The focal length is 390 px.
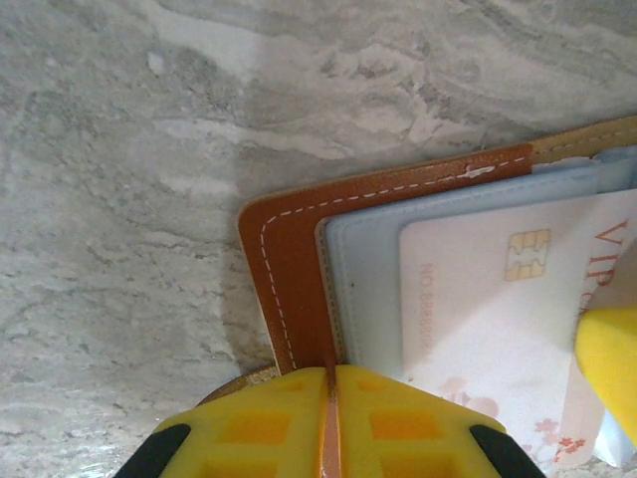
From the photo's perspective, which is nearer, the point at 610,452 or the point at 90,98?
the point at 90,98

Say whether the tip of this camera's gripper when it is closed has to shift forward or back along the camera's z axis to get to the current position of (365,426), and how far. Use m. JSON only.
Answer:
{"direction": "back", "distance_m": 0.030}

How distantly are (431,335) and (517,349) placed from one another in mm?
23

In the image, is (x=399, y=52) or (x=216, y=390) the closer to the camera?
(x=399, y=52)

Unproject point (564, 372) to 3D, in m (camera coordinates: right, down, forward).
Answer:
(0.061, 0.034, 0.098)

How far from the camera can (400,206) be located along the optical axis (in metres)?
0.074

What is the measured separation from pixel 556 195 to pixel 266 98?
0.059 m

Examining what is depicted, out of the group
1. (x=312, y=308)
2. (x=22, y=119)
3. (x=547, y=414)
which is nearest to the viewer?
(x=22, y=119)

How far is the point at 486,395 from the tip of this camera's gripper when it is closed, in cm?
4.0

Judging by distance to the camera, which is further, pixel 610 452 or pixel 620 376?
pixel 610 452

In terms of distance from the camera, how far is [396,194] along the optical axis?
0.245ft

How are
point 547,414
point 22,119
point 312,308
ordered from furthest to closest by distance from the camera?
point 547,414, point 312,308, point 22,119

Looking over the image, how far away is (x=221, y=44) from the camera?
6.1 cm

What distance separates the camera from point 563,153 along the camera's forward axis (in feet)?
0.256

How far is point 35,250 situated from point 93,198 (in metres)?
0.015

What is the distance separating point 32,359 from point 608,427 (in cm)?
14.6

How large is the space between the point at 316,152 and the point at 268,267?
0.024 meters

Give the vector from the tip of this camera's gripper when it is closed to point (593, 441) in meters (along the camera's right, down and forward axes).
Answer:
(0.078, 0.024, 0.020)

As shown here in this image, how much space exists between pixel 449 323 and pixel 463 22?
0.059 metres

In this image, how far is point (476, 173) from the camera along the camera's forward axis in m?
0.075

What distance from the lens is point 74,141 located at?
2.50 inches

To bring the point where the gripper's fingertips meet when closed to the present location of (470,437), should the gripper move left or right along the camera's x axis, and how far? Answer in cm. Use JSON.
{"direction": "right", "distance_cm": 2.1}

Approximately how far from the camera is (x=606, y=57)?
7.4 cm

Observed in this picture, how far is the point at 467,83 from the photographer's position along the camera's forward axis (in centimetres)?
7.1

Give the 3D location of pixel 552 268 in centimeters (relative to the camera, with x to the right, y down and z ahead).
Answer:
(4.9, 0.6, 8.3)

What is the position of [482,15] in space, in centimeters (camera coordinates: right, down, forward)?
(2.7, -3.9, 6.6)

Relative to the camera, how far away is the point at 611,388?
0.274ft
